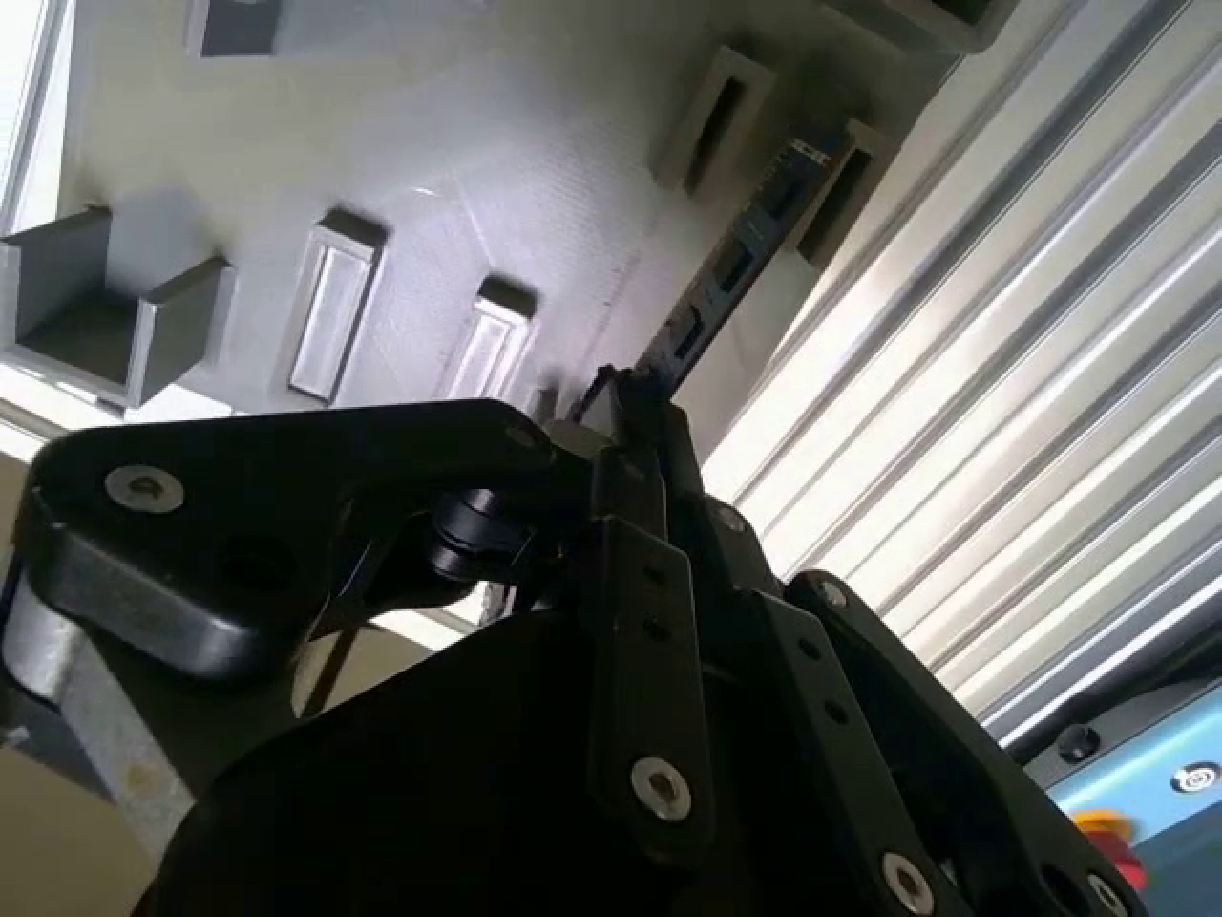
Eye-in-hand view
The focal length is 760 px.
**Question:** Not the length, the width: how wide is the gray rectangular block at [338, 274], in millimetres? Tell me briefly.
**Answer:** Roughly 19 mm.

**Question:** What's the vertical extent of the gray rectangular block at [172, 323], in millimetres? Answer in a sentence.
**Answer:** It stands 36 mm high.

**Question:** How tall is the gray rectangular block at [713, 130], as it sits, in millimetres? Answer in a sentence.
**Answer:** It's 23 mm tall.

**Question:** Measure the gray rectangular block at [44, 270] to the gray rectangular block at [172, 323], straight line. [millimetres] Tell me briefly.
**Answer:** Estimated: 33 mm.

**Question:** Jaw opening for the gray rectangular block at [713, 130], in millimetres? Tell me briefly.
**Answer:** Around 17 mm across.

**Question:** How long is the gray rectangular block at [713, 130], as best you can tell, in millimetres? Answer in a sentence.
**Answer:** I make the gray rectangular block at [713, 130] about 37 mm.

